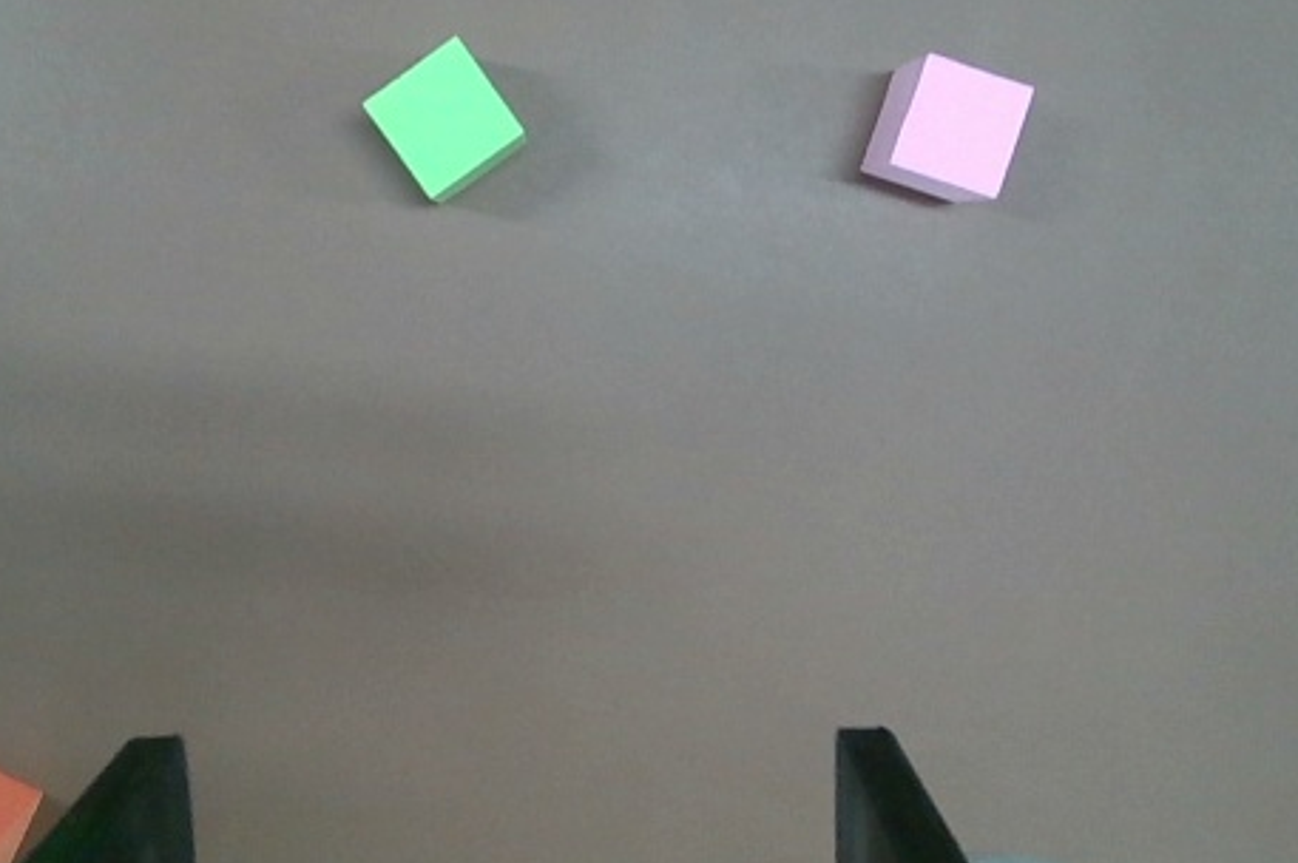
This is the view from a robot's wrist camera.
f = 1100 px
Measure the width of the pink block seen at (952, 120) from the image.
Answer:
~7.1 centimeters
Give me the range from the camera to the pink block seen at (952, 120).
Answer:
~57.0 centimeters
